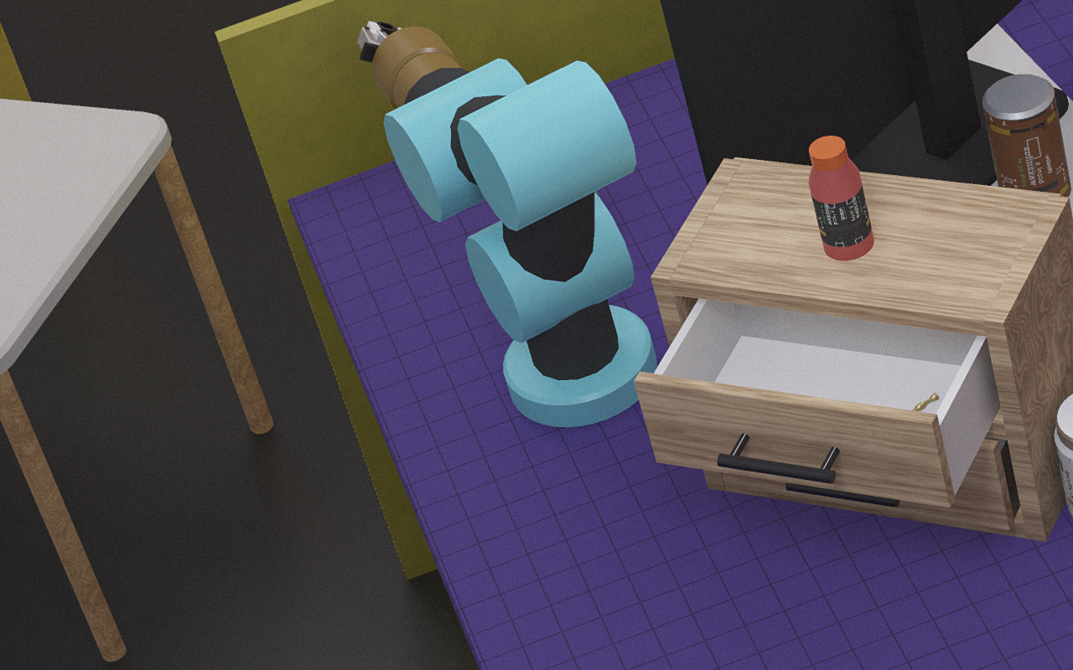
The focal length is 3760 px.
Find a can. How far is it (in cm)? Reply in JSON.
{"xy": [1026, 135], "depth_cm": 342.2}
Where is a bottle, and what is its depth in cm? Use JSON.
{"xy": [839, 201], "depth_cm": 307.2}
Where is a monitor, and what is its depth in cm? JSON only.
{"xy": [841, 81], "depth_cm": 344.6}
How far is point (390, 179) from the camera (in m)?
3.76
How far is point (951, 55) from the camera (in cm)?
351.5
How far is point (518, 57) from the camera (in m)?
3.87
